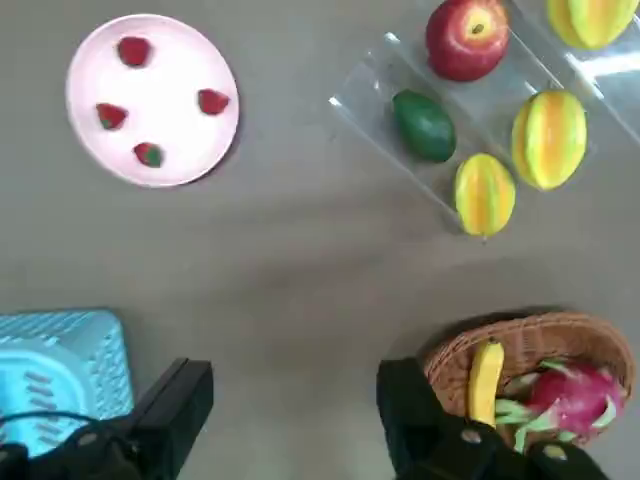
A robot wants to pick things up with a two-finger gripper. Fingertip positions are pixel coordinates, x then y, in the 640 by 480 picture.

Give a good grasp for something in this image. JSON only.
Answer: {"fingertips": [[398, 148], [444, 104]]}

